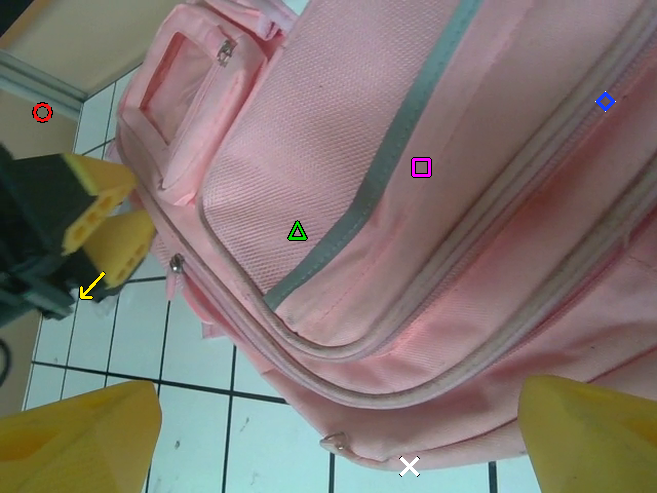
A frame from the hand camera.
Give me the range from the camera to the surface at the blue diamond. approx. 12.5 cm
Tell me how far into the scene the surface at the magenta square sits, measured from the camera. approx. 15.3 cm
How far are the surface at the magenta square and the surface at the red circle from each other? approx. 73.3 cm
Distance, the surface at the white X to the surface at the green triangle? approx. 11.4 cm
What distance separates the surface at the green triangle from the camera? approx. 18.6 cm
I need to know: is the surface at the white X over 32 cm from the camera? no
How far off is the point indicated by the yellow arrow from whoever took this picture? approx. 50.7 cm
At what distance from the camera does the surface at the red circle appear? approx. 65.3 cm
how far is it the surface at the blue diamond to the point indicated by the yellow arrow approx. 56.1 cm
